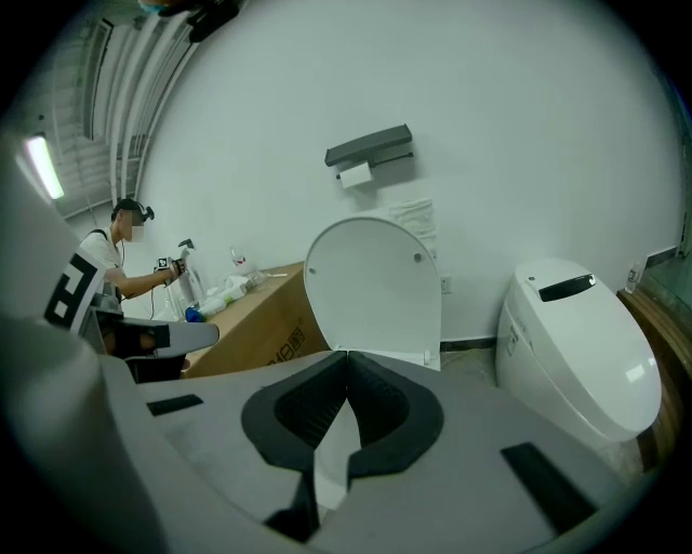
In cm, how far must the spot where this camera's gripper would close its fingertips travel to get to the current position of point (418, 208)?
32.9

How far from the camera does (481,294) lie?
601 millimetres

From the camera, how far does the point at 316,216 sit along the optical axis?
27.23 inches

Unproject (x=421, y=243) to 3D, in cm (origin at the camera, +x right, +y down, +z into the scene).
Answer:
(15.4, -5.8, 32.2)

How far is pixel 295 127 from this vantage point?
52.0 cm

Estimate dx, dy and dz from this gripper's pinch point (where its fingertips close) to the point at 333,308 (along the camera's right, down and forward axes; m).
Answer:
(-0.033, 0.056, 0.367)

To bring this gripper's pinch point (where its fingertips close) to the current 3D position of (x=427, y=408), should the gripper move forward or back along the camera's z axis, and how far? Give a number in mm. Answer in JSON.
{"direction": "back", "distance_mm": 59}

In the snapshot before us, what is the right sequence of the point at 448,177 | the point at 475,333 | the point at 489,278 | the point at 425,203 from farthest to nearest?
the point at 475,333 → the point at 489,278 → the point at 448,177 → the point at 425,203

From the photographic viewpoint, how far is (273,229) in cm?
79.4

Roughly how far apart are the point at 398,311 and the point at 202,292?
1.118 m

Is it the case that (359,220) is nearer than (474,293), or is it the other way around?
(359,220)

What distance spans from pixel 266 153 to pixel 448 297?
105.2cm

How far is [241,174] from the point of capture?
69.7 cm

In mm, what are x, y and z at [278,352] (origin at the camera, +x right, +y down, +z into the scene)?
(-259, 303, 555)

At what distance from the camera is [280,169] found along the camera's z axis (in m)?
0.630

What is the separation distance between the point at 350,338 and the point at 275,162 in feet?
2.574

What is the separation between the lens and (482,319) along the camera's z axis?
2.116 ft

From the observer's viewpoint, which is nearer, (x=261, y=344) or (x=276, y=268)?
(x=261, y=344)

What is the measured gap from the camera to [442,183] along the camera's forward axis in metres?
0.482

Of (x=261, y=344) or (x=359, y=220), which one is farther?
(x=261, y=344)

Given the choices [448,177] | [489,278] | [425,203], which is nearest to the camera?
[425,203]

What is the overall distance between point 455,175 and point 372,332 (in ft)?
1.925

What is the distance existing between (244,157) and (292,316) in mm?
813

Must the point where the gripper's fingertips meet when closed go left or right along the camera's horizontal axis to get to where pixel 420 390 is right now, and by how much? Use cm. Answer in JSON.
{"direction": "right", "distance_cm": 3.9}

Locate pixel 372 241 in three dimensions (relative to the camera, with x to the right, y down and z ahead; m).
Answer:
(0.057, -0.067, 0.362)

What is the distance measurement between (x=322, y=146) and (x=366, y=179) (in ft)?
0.778

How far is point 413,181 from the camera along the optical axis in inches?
20.18
